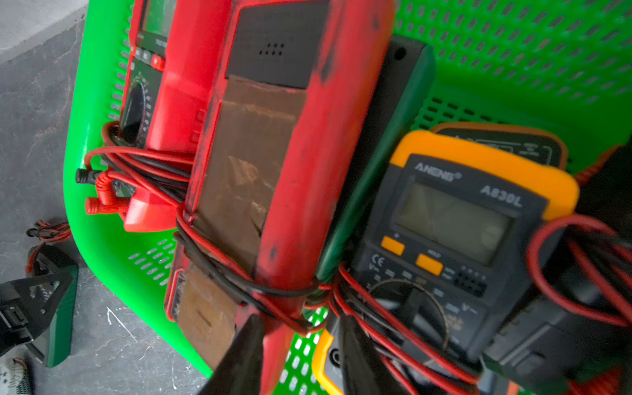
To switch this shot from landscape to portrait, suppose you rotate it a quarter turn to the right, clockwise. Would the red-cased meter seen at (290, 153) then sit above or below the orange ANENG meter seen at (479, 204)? Above.
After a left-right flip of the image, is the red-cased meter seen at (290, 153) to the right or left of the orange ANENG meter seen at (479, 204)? Right.
